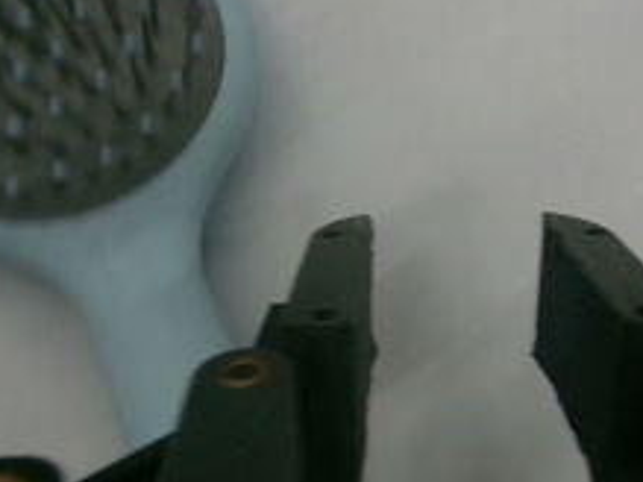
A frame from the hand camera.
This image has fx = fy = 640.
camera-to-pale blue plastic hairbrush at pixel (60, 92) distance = 11 cm.
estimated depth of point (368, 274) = 8 cm.
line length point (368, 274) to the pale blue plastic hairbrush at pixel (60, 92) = 6 cm.
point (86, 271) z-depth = 11 cm.
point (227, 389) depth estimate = 7 cm.
